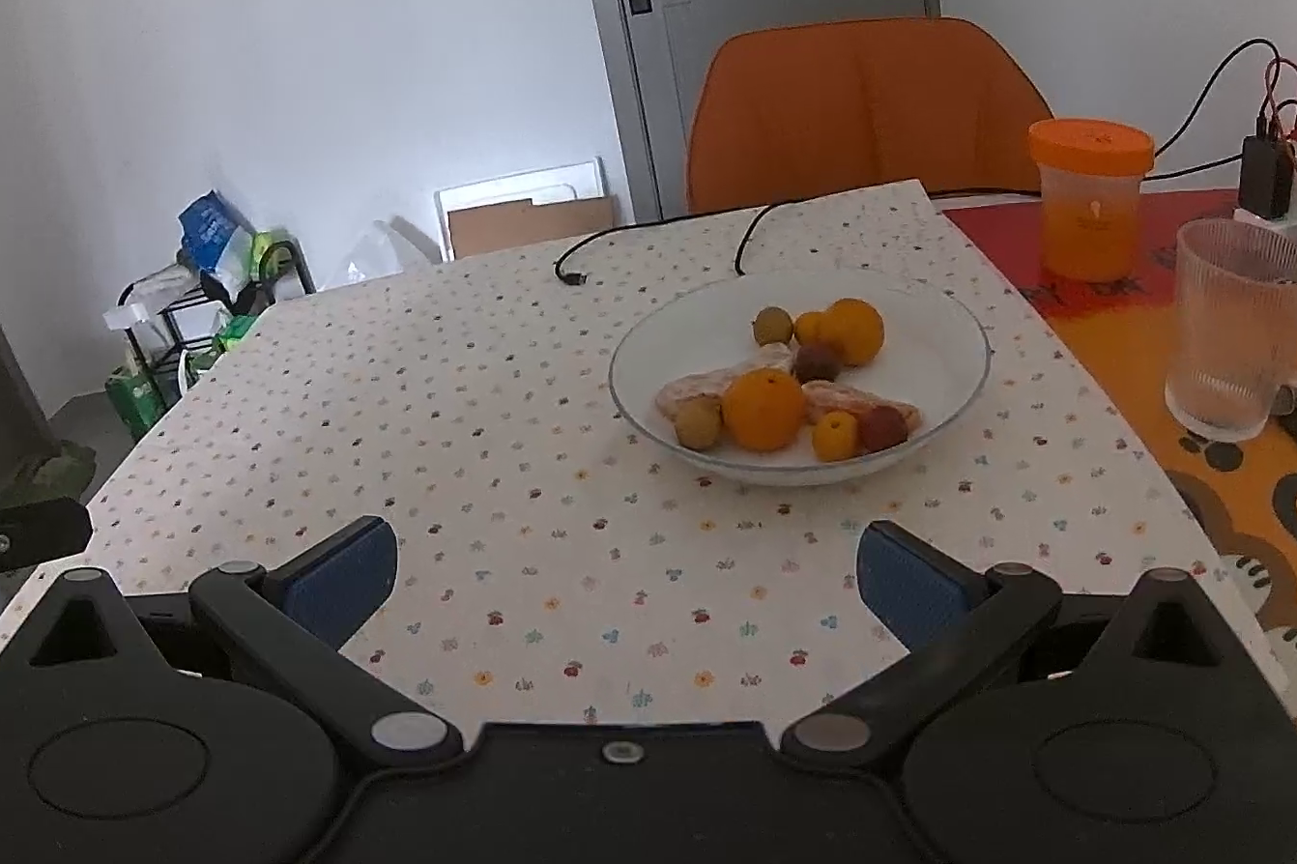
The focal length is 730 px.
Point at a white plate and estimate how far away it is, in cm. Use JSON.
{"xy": [932, 360], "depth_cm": 38.1}
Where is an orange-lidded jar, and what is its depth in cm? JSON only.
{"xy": [1093, 164], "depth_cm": 41.0}
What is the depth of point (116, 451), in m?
1.997
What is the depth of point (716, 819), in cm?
4.6
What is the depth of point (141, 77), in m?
1.727
